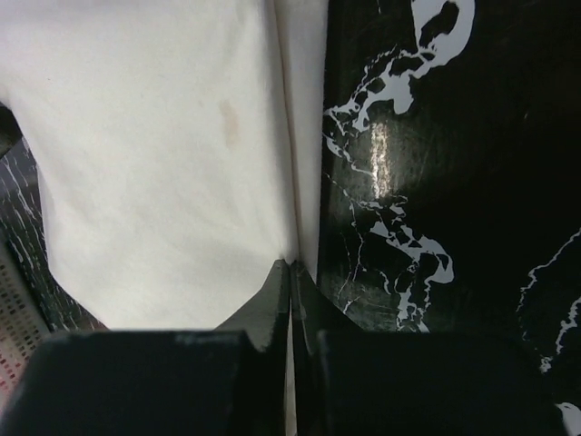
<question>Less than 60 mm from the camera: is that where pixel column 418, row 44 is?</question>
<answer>No.</answer>
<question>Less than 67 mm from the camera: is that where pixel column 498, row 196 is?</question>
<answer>No.</answer>
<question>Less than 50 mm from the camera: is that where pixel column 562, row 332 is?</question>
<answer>No.</answer>
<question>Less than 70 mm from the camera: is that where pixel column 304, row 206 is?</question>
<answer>No.</answer>
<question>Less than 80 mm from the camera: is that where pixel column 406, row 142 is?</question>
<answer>No.</answer>
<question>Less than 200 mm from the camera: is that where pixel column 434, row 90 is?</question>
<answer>Yes.</answer>
